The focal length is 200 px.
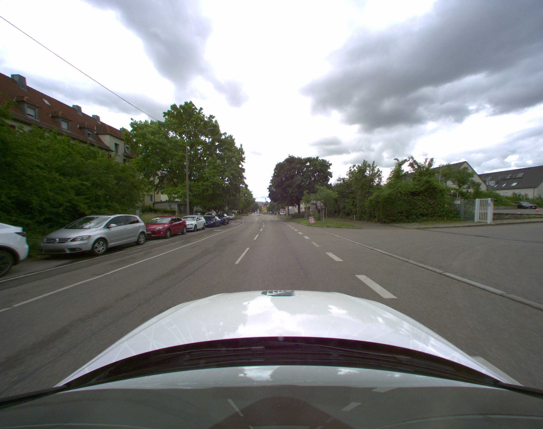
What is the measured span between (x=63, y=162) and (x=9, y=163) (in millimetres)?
2744

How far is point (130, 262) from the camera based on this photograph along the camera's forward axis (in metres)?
6.79

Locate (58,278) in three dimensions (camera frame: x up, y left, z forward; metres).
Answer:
(-1.61, 5.44, 5.10)

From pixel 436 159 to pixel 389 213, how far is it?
661 centimetres

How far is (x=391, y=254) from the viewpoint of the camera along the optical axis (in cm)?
715

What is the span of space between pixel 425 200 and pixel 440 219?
210 cm

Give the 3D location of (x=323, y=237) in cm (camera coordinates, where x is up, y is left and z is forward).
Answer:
(-150, -305, 1287)

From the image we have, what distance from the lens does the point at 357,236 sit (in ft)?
41.3

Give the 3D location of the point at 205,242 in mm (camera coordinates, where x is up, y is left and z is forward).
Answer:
(-1617, 3920, 11422)

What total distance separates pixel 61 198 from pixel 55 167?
2377 mm

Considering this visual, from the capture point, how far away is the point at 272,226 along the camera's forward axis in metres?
23.9

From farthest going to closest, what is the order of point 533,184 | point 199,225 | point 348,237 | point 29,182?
point 533,184 > point 199,225 > point 348,237 > point 29,182

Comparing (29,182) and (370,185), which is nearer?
(29,182)

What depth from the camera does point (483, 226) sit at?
14.7 meters

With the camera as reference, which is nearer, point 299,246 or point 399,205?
point 299,246

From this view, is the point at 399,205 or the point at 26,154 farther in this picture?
the point at 399,205

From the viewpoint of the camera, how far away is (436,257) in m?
6.55

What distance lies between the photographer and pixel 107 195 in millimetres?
13332

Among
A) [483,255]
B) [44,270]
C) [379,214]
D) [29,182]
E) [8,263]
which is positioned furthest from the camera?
[379,214]

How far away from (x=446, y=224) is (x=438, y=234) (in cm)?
574

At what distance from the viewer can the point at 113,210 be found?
1314 centimetres

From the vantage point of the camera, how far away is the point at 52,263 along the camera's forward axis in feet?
22.1

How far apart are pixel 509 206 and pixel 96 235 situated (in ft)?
201
